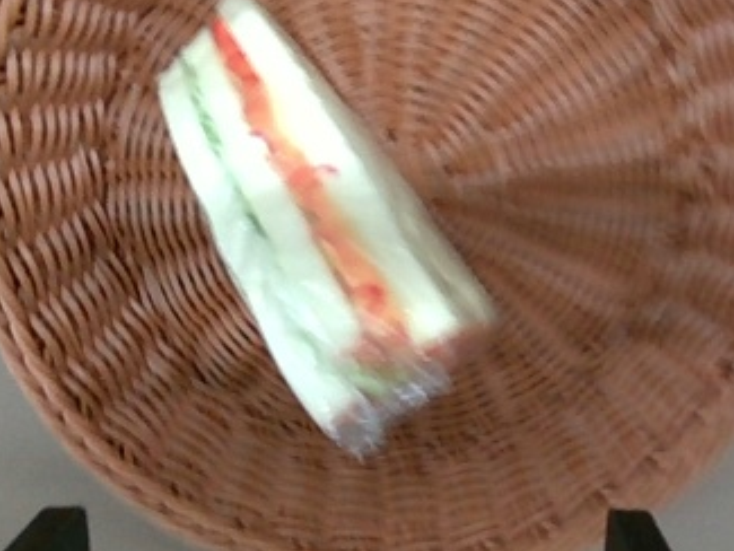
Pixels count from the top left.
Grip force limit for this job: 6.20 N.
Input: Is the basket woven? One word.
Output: Yes
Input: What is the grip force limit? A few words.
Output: 6.20 N
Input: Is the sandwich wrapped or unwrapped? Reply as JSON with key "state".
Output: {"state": "wrapped"}
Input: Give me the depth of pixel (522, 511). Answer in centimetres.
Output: 33.2cm.
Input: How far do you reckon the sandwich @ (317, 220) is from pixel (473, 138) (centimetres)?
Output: 9.9cm.
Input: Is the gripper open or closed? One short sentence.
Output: The gripper is open.
